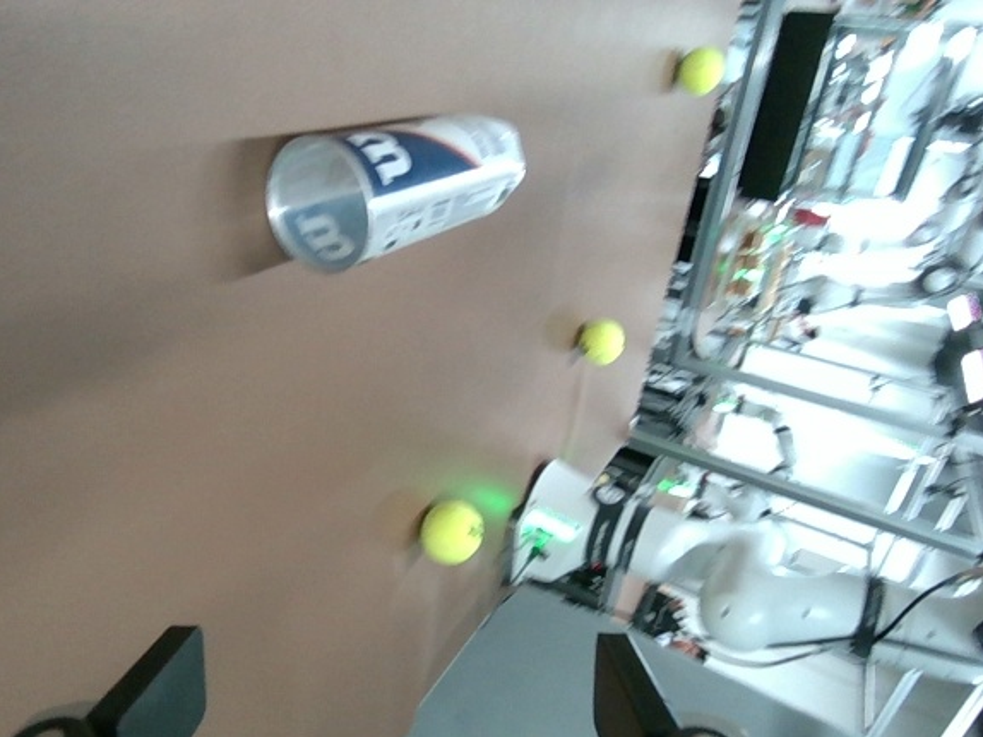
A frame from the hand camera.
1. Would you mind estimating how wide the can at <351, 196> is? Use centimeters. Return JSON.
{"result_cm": 7.1}
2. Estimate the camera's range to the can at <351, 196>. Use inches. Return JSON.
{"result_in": 14.6}
